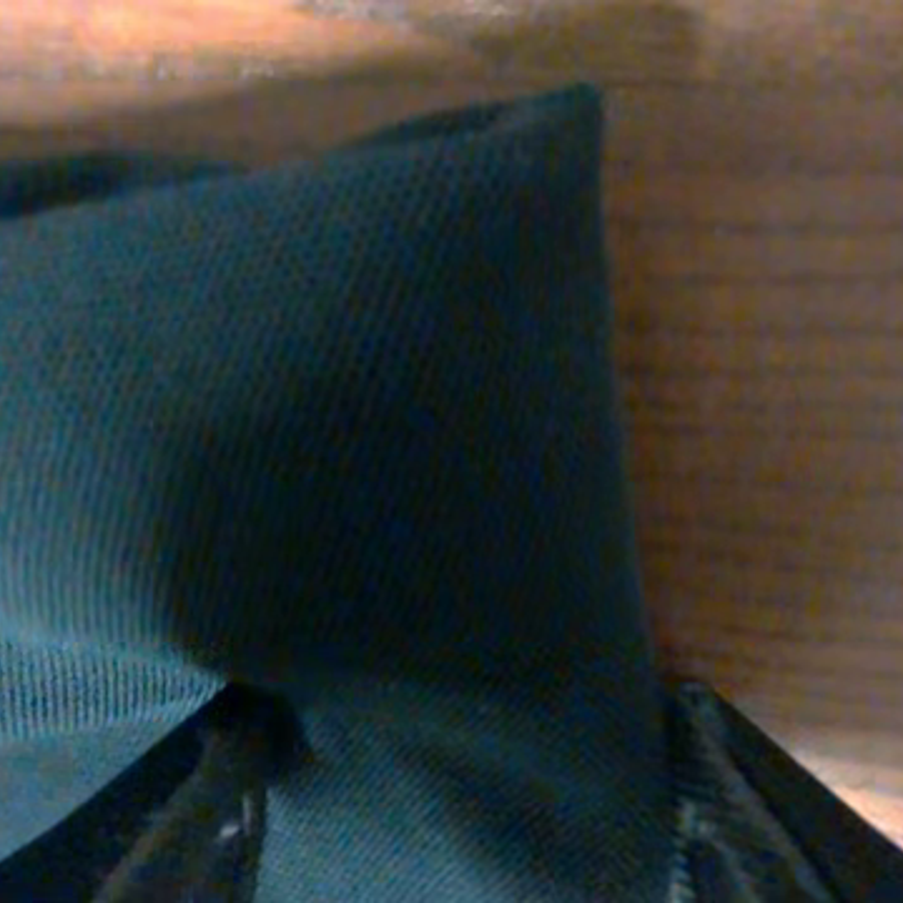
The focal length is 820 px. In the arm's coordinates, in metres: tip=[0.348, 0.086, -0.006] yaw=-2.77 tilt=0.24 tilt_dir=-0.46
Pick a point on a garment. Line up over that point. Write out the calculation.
Garment: at (149, 425)
Going straight down, the gripper lands at: (464, 746)
Gap right in the picture ≈ -0.030 m
Gap up in the picture ≈ 0.039 m
Picture right, in the arm's axes = (cos(yaw), sin(yaw)) = (cos(-2.77), sin(-2.77)) = (-0.932, -0.363)
Picture up, in the arm's axes = (-sin(yaw), cos(yaw)) = (0.363, -0.932)
Move = gap right · picture right + gap up · picture up = -0.030 · (-0.932, -0.363) + 0.039 · (0.363, -0.932) = (0.042, -0.025) m
Target = tip + move = (0.348, 0.086) + (0.042, -0.025) = (0.390, 0.061) m
Length of the move = √(0.042² + (-0.025)²) = 0.049 m
Lined up before moving (within 0.02 m)? 0.049 ≥ 0.02, so no
